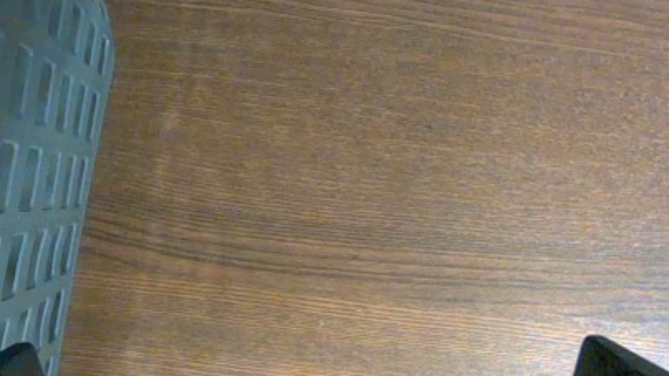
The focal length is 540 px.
### What is the depth value of the surface at <9, 68>?
A) 15.0 inches B) 8.3 inches
B

### How far away does the surface at <651, 279> sit from the point where this was shot?
A) 13.8 inches B) 24.0 inches
A

### depth from camera for the surface at <469, 250>
A) 43.2 inches B) 24.3 inches C) 13.6 inches
C

